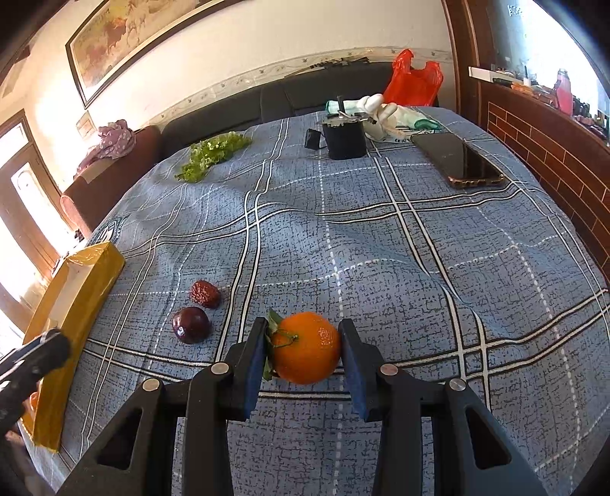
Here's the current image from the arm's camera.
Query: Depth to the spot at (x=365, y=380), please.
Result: 7.2 cm or so.
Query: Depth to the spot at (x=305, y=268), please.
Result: 18.1 cm or so.
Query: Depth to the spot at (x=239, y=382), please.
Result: 7.1 cm or so.
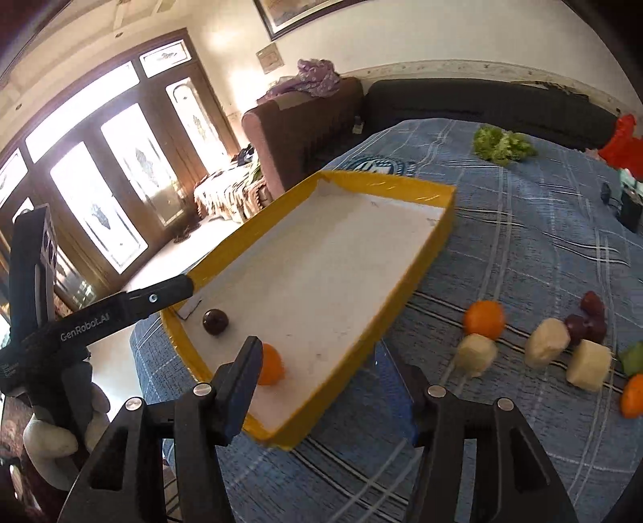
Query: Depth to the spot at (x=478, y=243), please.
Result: 22.6 cm or so.
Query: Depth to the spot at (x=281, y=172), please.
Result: 131.1 cm or so.
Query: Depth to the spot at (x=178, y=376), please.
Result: 20.9 cm or so.
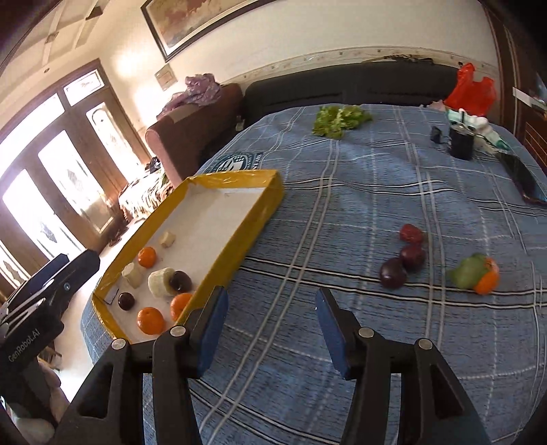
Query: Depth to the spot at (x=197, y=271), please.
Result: 26.6 cm or so.
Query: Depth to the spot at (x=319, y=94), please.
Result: 119.0 cm or so.
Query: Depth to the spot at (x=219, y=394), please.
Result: 14.8 cm or so.
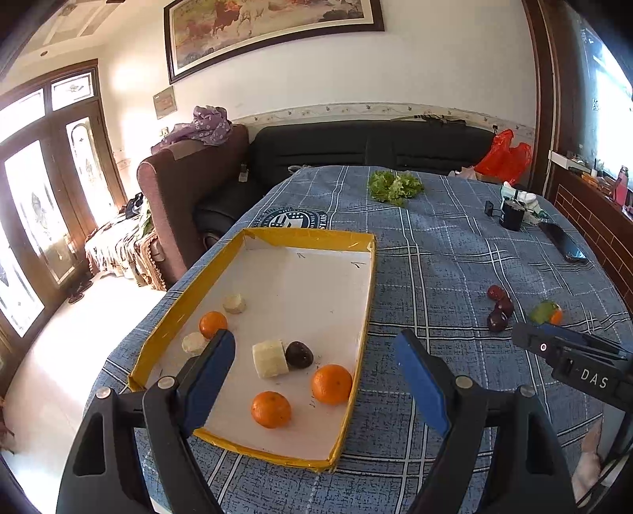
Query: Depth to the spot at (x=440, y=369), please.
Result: 7.4 cm or so.
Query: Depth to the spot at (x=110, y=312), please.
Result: 137.3 cm or so.
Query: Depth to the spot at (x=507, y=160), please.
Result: 84.6 cm or so.
